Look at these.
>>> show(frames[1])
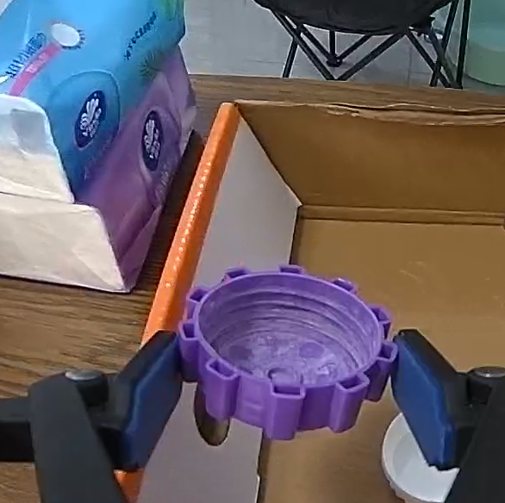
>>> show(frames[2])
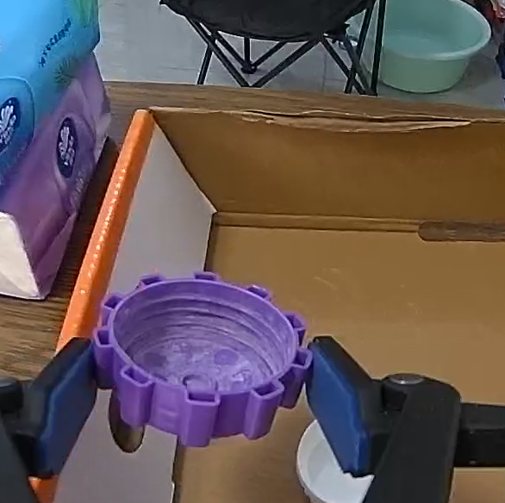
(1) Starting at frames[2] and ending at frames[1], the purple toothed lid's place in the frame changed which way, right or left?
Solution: right
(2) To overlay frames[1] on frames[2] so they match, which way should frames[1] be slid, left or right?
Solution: left
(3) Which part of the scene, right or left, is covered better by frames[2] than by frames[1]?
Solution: right
